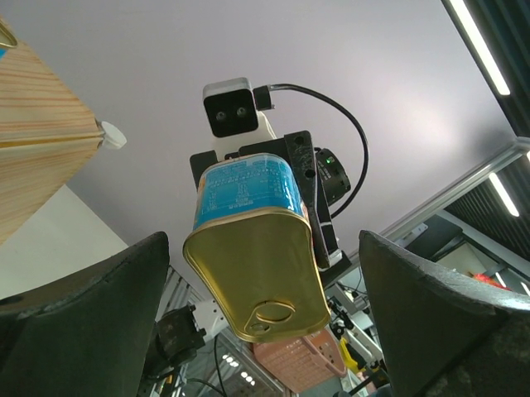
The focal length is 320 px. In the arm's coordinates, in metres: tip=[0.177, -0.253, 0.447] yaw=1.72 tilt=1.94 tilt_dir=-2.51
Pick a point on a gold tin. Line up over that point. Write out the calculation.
Gold tin: at (252, 256)
Spot straight below the gripper: (262, 239)
Offset right in the image: about 0.000 m
Offset up in the image: about -0.010 m
Image right, in the arm's axes = (cos(yaw), sin(yaw)) = (cos(1.72), sin(1.72)) = (-0.149, 0.989)
Image up, in the arm's axes = (-sin(yaw), cos(yaw)) = (-0.989, -0.149)
Move = offset right * image right + offset up * image up = 0.000 * (-0.149, 0.989) + (-0.010) * (-0.989, -0.149) = (0.010, 0.001) m
New position = tip + move = (0.177, -0.253) + (0.010, 0.001) = (0.187, -0.252) m
Length of the move = sqrt(0.010^2 + 0.001^2) = 0.010 m
Lined up already (within 0.02 m)? 0.010 < 0.02, so yes
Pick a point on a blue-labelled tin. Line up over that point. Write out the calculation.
Blue-labelled tin: at (257, 181)
Spot straight below the gripper: (262, 239)
Offset right in the image: about -0.022 m
Offset up in the image: about 0.003 m
Image right, in the arm's axes = (cos(yaw), sin(yaw)) = (cos(1.72), sin(1.72)) = (-0.149, 0.989)
Image up, in the arm's axes = (-sin(yaw), cos(yaw)) = (-0.989, -0.149)
Move = offset right * image right + offset up * image up = -0.022 * (-0.149, 0.989) + 0.003 * (-0.989, -0.149) = (0.000, -0.022) m
New position = tip + move = (0.177, -0.253) + (0.000, -0.022) = (0.177, -0.275) m
Length of the move = sqrt(0.000^2 + (-0.022)^2) = 0.022 m
Lined up already (within 0.02 m)? 0.022 >= 0.02, so no
